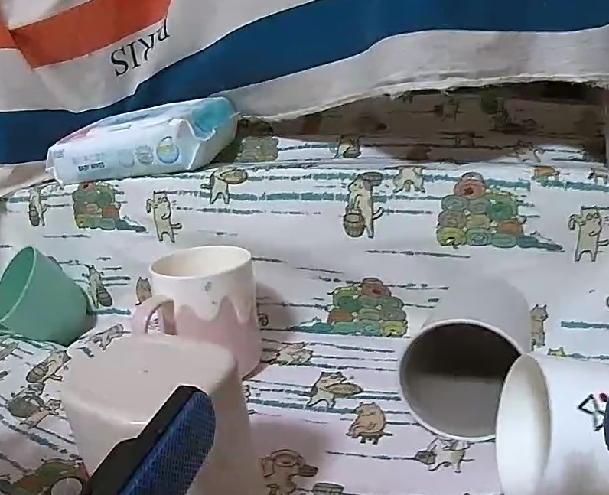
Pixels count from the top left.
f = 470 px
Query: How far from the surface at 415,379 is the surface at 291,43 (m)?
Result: 0.327 meters.
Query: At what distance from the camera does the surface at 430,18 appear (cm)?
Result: 32.0 centimeters.
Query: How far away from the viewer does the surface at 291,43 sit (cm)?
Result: 42.8 centimeters.
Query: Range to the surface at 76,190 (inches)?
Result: 18.9 inches.
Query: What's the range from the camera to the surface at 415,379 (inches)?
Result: 11.1 inches.
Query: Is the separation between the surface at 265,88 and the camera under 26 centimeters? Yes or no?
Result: No.
